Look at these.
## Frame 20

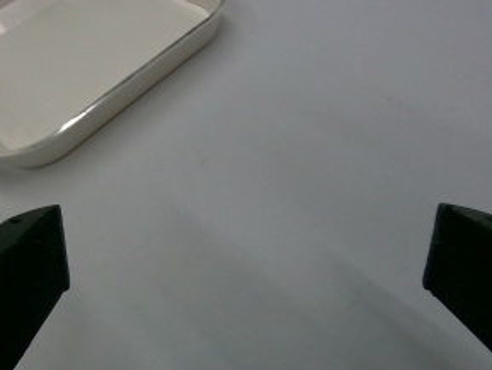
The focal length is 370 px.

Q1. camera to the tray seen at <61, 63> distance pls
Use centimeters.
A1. That's 19.1 centimetres.

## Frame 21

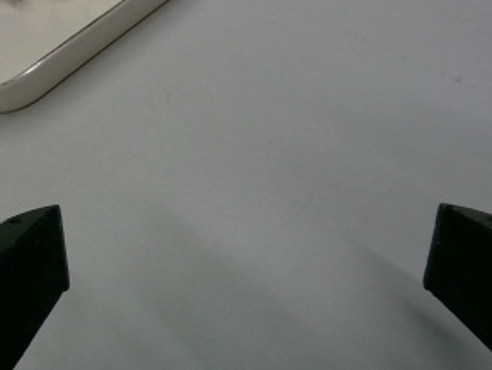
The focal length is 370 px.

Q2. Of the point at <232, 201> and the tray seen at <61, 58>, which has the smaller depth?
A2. The point at <232, 201>, it seems.

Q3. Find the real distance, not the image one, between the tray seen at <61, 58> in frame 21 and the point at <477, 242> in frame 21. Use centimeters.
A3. It comes to 16.6 centimetres.

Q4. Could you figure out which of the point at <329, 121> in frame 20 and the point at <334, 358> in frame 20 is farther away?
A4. The point at <329, 121> in frame 20 is deeper.

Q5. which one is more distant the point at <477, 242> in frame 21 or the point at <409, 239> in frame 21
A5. I'd go with the point at <409, 239> in frame 21.

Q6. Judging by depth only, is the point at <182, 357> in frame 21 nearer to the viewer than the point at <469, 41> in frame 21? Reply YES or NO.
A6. YES

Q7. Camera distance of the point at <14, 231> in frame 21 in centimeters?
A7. It's roughly 6.8 centimetres from the lens.

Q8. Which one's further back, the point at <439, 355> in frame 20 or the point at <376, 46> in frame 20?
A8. The point at <376, 46> in frame 20 is further.

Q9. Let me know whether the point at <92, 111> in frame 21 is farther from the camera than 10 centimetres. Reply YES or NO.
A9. YES

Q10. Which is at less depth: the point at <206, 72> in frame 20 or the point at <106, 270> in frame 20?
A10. The point at <106, 270> in frame 20, I think.

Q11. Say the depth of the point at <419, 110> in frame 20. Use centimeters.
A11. Around 16.8 centimetres.

